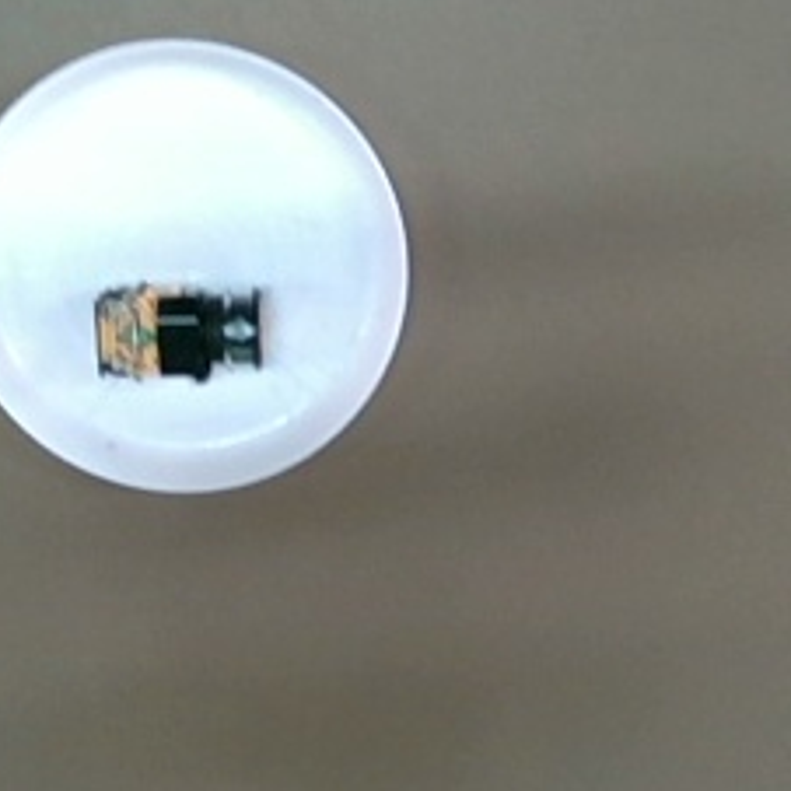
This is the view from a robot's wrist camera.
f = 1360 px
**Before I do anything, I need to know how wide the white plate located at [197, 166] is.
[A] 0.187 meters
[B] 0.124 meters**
A

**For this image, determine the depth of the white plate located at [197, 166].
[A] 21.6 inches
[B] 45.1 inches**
A

